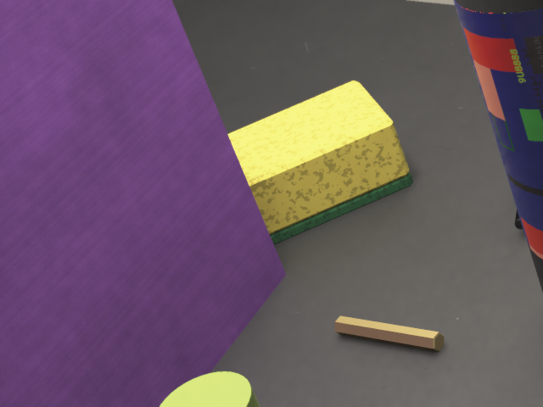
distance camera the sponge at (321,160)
64.8 cm
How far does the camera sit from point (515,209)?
61.0 cm
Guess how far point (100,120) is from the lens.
52.5 cm
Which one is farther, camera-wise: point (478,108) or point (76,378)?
point (478,108)
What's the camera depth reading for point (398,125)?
73.3 cm
